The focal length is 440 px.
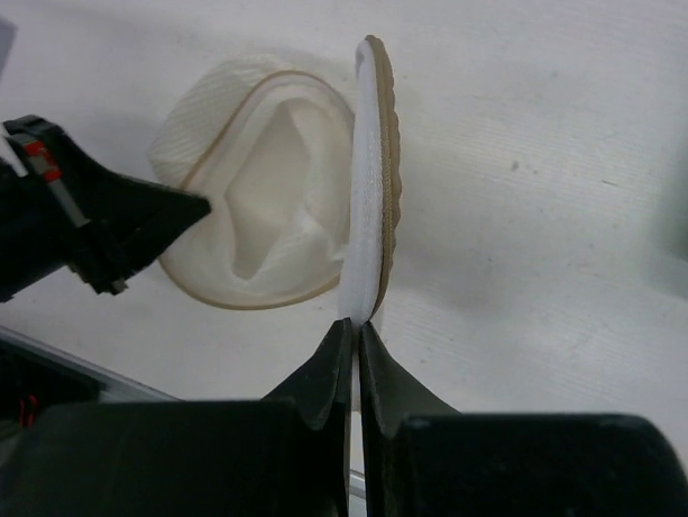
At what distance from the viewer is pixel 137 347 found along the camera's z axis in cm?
40.0

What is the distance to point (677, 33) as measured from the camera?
27.3cm

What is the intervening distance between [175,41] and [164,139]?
101 mm

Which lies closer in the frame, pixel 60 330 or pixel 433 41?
pixel 433 41

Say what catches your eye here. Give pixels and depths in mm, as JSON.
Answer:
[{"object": "round lid", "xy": [368, 181], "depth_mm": 128}]

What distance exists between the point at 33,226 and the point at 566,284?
1.080 feet

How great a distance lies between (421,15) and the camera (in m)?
0.311

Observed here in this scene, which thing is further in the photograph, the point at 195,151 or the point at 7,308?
the point at 7,308

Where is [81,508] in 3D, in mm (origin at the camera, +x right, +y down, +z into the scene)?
(-18, 17, 30)

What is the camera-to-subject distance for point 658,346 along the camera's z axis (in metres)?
0.294

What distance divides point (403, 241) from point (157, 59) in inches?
9.83

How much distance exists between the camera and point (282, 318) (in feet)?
1.185

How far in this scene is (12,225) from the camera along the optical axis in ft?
0.750

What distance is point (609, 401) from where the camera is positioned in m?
0.305

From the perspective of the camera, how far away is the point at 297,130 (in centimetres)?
32.3

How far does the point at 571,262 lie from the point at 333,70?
0.221 m

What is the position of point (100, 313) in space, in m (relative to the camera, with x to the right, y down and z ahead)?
(-0.222, 0.050, 0.406)

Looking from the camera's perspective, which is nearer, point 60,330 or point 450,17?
point 450,17
